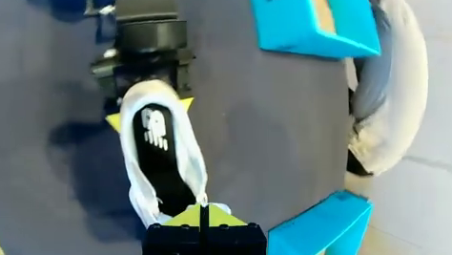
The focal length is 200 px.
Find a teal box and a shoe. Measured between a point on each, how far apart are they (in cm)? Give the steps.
Teal box: pixel (292, 27), depth ≈ 26.9 cm
Shoe: pixel (163, 154), depth ≈ 27.5 cm
Difference in the image plane ≈ 27.9 cm
Depth difference = 27.5 - 26.9 = 0.6 cm
Total distance = √(difference in the image plane² + depth difference²) = √(27.9² + 0.6²) = 27.9 cm
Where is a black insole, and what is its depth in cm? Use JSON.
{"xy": [152, 122], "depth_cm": 26.6}
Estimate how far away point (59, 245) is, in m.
0.261
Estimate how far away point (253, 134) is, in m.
0.374
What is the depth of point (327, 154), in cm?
47.5
